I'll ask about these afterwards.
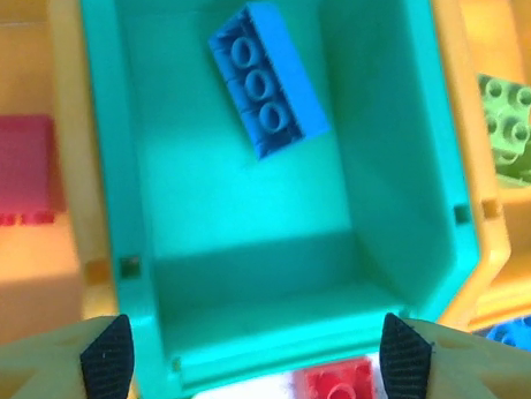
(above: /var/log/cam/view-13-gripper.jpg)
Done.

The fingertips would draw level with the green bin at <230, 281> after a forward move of 9.9 centimeters.
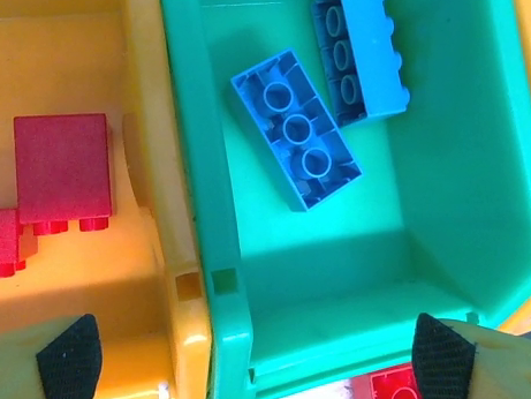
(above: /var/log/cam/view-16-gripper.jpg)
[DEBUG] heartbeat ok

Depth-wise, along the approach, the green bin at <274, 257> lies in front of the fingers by 9.9 centimeters.
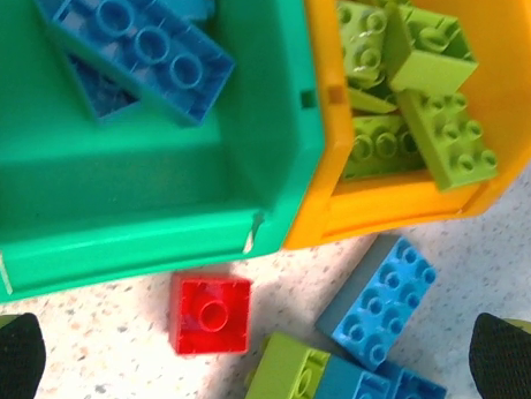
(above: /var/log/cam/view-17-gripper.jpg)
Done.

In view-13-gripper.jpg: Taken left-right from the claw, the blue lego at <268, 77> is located 0.4 centimeters right.
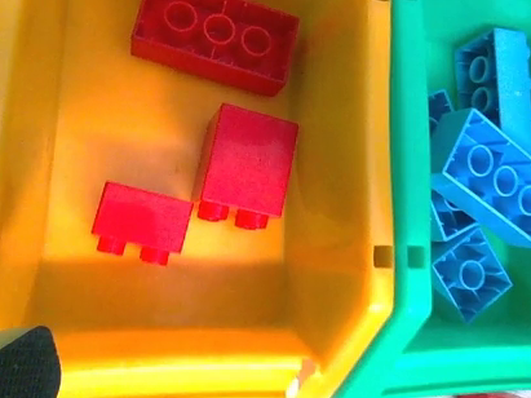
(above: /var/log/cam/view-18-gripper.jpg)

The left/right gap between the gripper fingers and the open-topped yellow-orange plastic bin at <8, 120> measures 7.7 centimeters left.
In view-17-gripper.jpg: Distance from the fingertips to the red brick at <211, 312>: 10.6 centimeters.
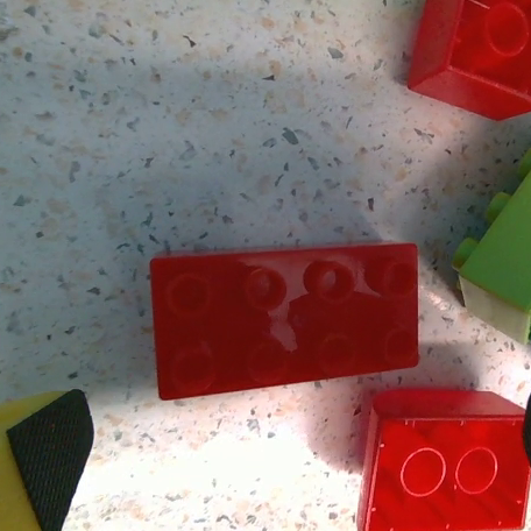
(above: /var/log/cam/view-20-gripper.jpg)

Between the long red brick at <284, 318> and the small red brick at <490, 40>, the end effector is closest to the long red brick.
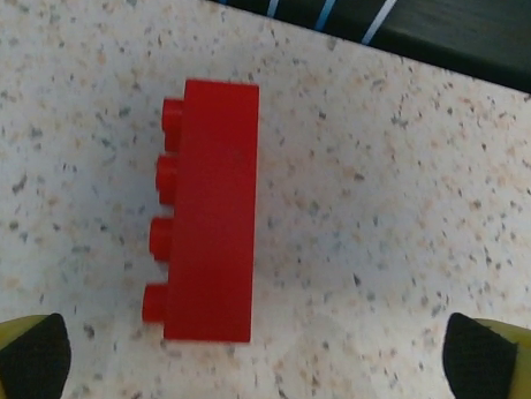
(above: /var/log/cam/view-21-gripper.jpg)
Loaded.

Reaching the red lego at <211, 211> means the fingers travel 1.2 centimeters left, 1.5 centimeters up and 2.7 centimeters forward.
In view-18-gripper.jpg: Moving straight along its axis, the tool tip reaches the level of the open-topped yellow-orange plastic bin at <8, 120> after 5.4 centimeters.
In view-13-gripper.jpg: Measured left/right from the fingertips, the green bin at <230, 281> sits 1.3 centimeters left.
